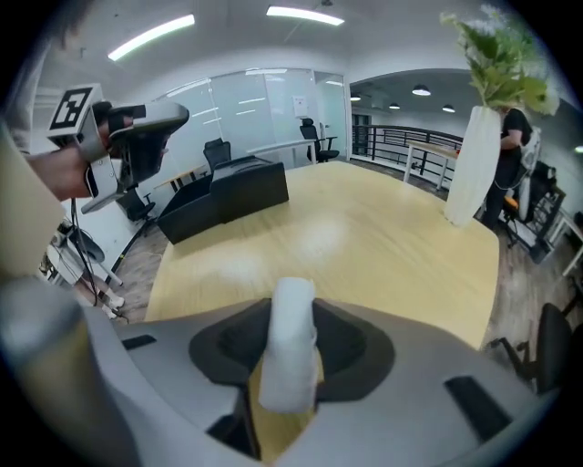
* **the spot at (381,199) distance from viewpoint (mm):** 286
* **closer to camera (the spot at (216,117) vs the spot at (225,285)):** spot at (225,285)
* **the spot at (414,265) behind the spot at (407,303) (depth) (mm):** 33
